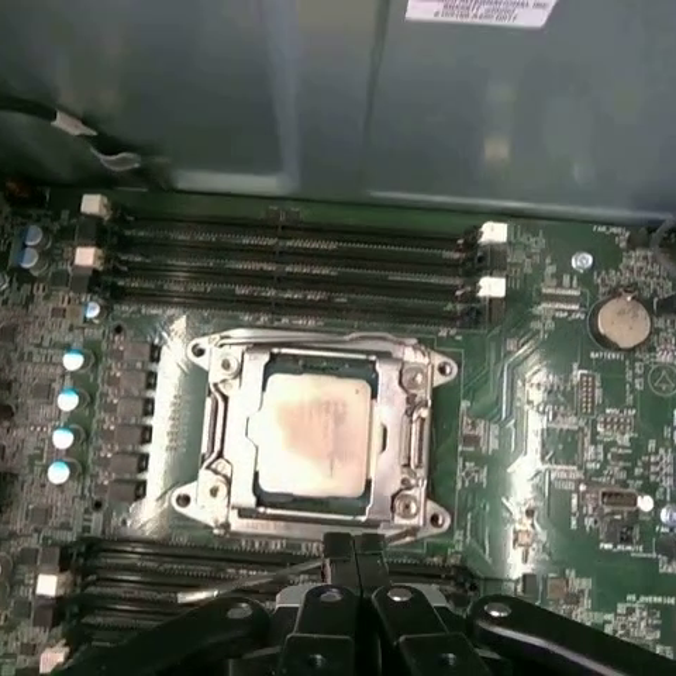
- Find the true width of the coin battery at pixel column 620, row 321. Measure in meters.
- 0.02 m
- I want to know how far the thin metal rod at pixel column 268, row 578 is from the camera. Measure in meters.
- 0.20 m
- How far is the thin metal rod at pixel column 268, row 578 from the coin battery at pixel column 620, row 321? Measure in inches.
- 6 in
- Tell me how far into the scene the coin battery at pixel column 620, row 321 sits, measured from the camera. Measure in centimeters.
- 21 cm
